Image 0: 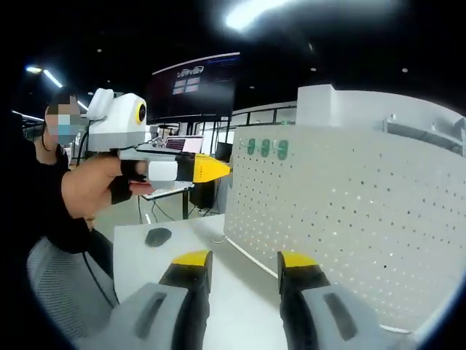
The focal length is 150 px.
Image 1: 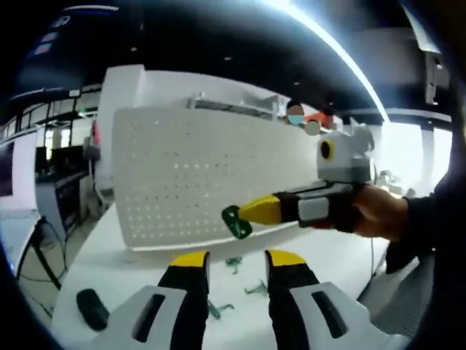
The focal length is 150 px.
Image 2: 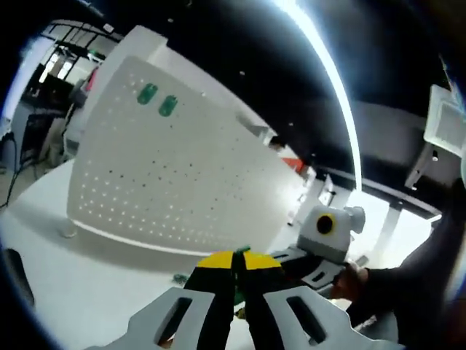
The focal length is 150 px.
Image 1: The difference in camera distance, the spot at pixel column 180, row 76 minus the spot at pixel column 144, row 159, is 1.99 metres.
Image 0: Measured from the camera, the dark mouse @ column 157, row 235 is 0.41 metres away.
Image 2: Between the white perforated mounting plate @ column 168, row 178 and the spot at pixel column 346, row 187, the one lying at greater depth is the spot at pixel column 346, row 187.
